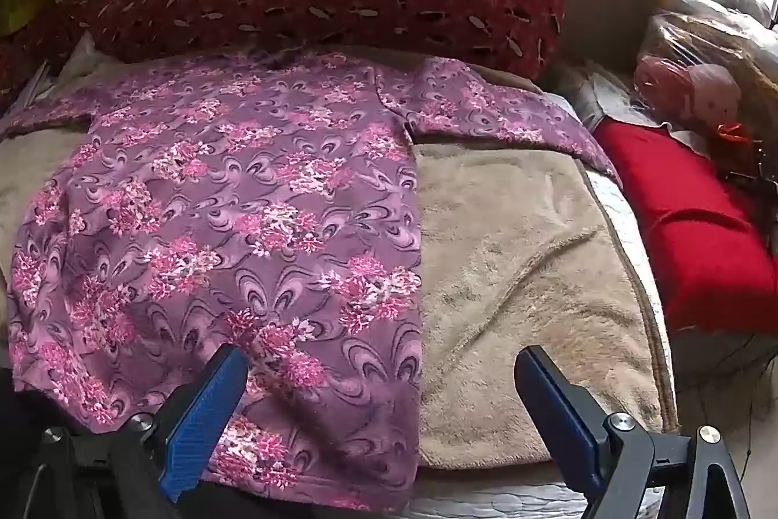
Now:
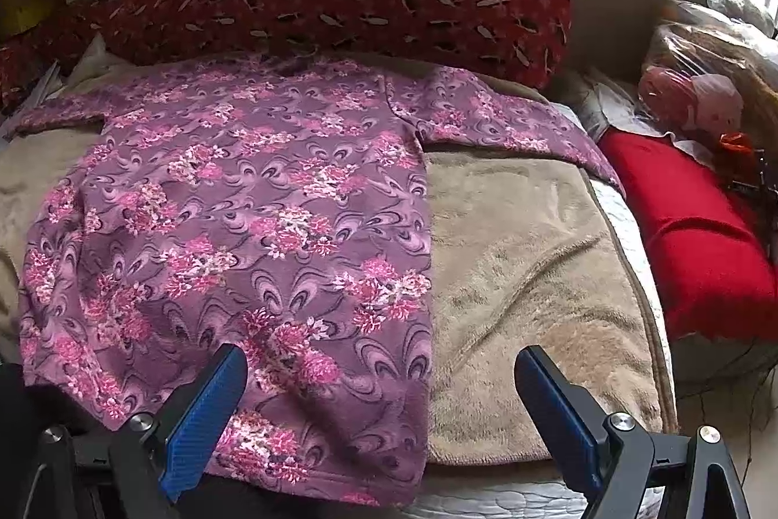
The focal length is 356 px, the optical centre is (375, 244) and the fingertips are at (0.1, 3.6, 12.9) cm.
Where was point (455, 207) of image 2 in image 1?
[446, 200]
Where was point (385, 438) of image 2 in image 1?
[374, 442]
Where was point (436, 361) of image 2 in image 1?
[426, 362]
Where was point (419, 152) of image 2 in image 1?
[409, 144]
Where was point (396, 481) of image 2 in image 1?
[386, 485]
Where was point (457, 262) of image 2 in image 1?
[448, 258]
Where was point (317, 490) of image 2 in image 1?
[307, 495]
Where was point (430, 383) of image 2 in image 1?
[420, 384]
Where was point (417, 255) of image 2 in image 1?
[407, 251]
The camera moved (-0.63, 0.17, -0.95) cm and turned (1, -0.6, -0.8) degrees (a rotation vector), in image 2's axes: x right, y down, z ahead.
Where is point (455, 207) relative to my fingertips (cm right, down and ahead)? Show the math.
Same point in image 1: (446, 200)
Lens distortion: small
Without the rotation = (446, 200) rotated by (-1, 0.6, 0.8) degrees = (450, 207)
Shift in x = 450 - 455 = -5 px, too small to triangulate
Depth: about 32.7 cm
Right of the camera: about 7.5 cm
Down from the camera: about -3.4 cm
Offset = (right, down, depth) - fingertips = (7.5, -3.4, 32.7) - (0.1, 3.6, 12.9) = (7.4, -7.0, 19.8) cm
Would closing now pinch that exact spot? no
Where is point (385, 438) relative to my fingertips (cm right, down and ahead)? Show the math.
Same point in image 1: (374, 442)
Lens distortion: too large to triangulate
Depth: about 20.0 cm
Right of the camera: about 0.6 cm
Down from the camera: about 12.2 cm
Offset = (right, down, depth) - fingertips = (0.6, 12.2, 20.0) - (0.1, 3.6, 12.9) = (0.5, 8.6, 7.1) cm
Would closing now pinch that exact spot? no
